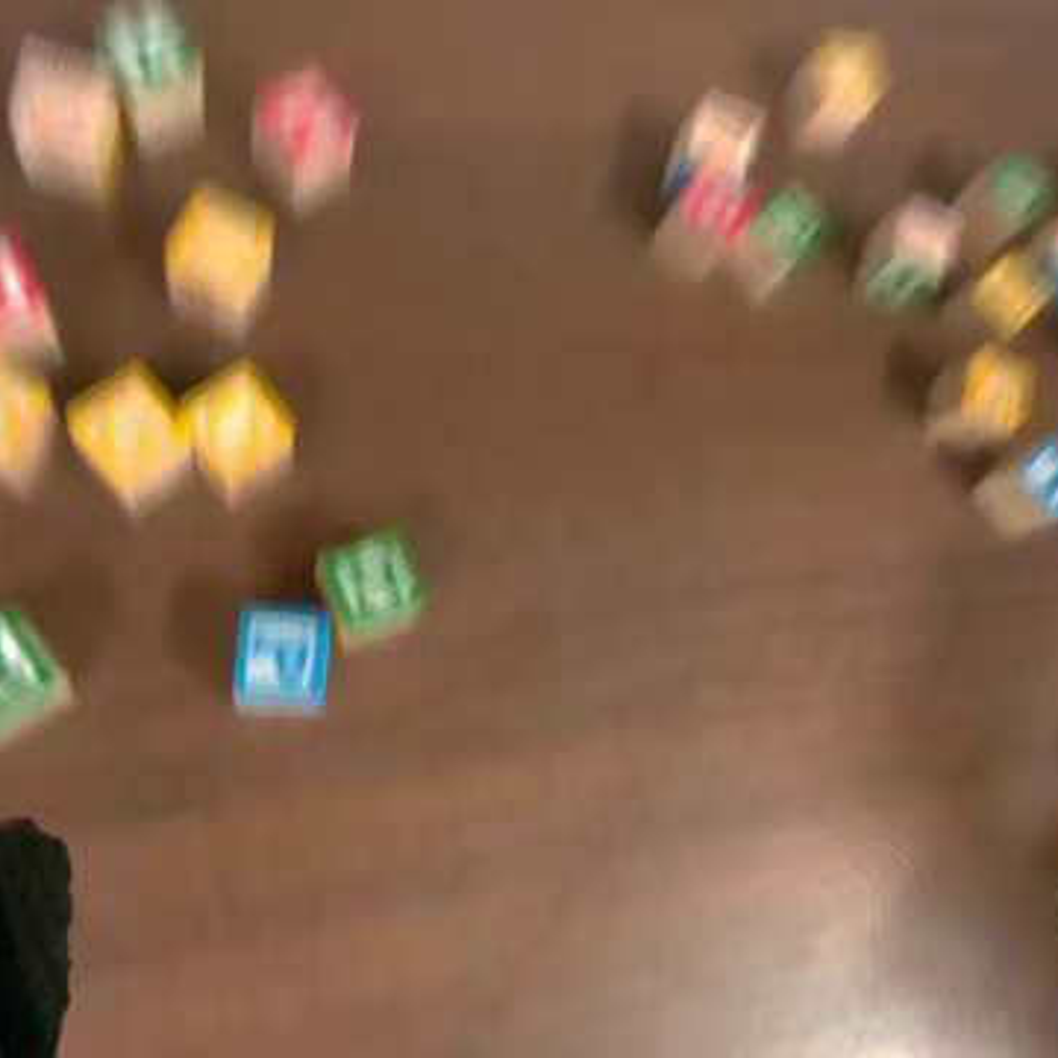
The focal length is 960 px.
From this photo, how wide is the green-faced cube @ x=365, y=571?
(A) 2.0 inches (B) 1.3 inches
B
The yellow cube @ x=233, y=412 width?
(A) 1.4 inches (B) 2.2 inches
A
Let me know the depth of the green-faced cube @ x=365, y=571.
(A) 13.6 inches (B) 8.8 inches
A
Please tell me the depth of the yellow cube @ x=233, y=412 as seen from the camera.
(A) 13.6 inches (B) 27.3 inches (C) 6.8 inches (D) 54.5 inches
A
